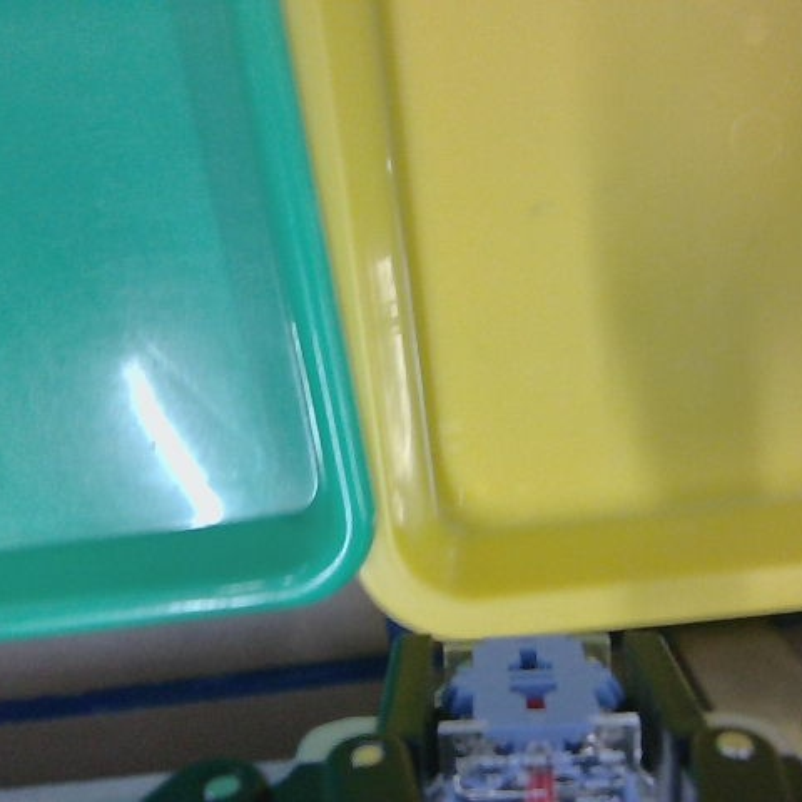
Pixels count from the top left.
- gripper lateral delta to the green tray at (149, 460) (millimeters; count right as positive): -114
- the yellow tray at (669, 249) from gripper fingertips (millimeters): 138
- vertical TCP jog to the green tray at (149, 460) in wrist frame (millimeters; positive means down): -29
